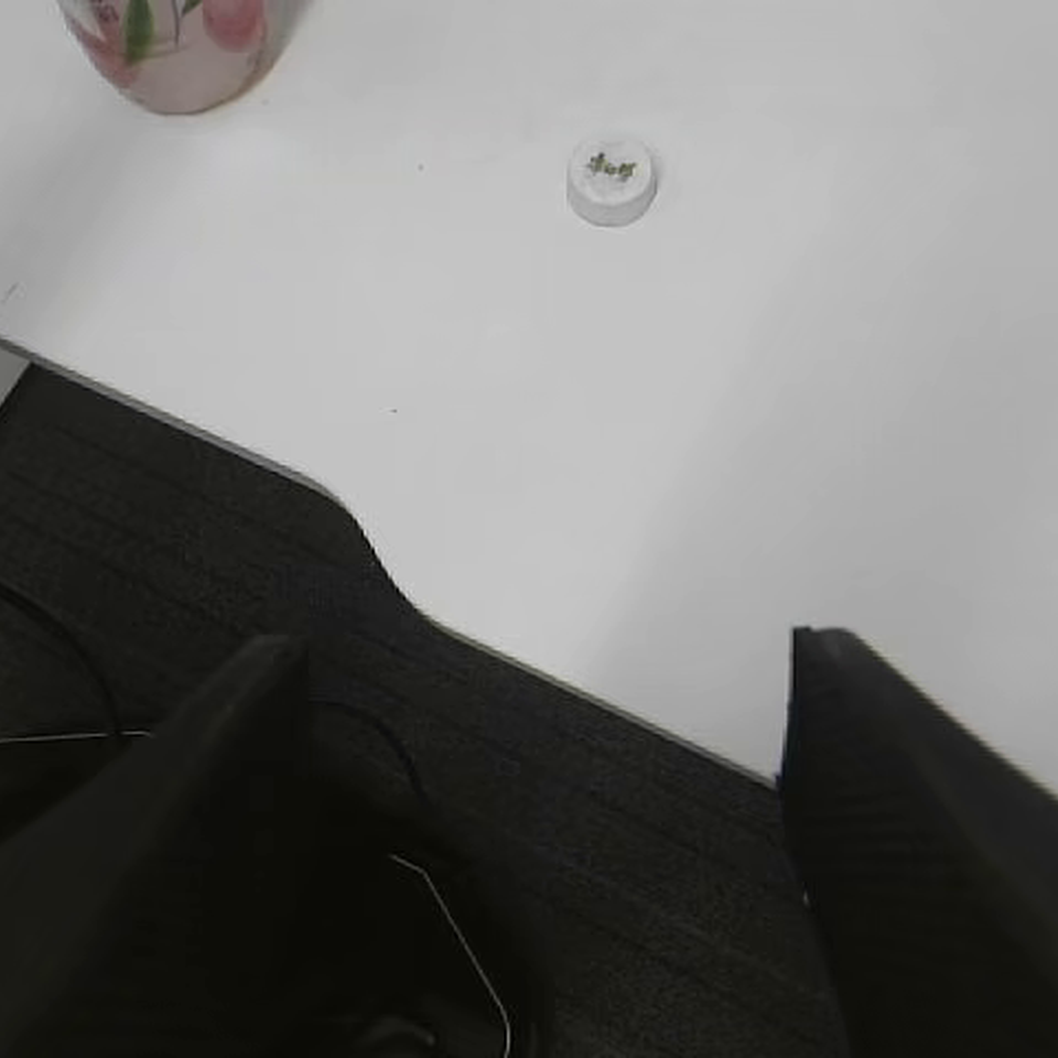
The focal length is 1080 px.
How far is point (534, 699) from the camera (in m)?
1.05
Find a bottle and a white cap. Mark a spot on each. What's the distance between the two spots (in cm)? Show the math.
Bottle: at (181, 56), depth ≈ 36.8 cm
White cap: at (611, 181), depth ≈ 36.1 cm
Difference in the image plane ≈ 15.1 cm
Depth difference = 36.8 - 36.1 = 0.7 cm
Distance = sqrt(difference in the image plane^2 + depth difference^2) = sqrt(15.1^2 + 0.7^2) = 15.1 cm
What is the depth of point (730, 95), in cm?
38.4
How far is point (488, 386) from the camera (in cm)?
35.3
